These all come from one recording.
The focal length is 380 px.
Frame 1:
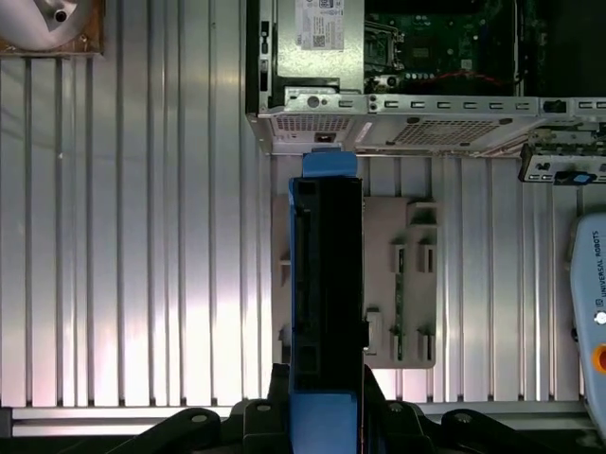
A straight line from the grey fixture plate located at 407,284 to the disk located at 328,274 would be 376 millimetres long.
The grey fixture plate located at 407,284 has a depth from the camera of 472 millimetres.
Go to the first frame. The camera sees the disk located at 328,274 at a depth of 122 millimetres.
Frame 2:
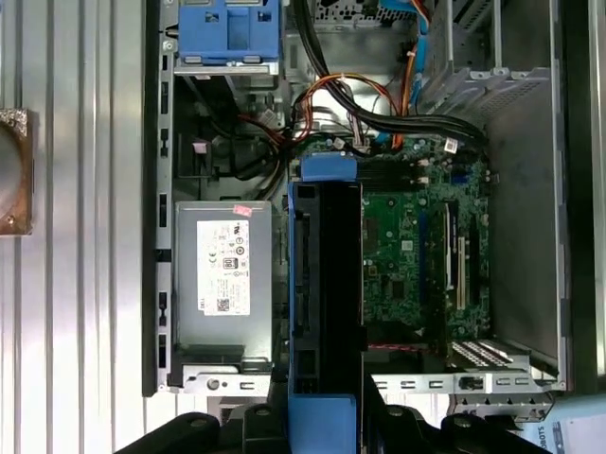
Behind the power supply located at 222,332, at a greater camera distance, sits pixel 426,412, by 158 millimetres.
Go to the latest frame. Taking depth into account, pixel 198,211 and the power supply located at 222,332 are 102 millimetres apart.
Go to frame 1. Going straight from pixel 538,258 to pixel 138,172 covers 529 millimetres.
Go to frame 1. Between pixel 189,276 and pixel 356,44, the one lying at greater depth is pixel 189,276.
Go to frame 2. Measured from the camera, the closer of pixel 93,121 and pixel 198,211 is pixel 198,211.
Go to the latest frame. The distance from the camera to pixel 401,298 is 446 millimetres.
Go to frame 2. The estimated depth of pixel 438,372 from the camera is 294 millimetres.
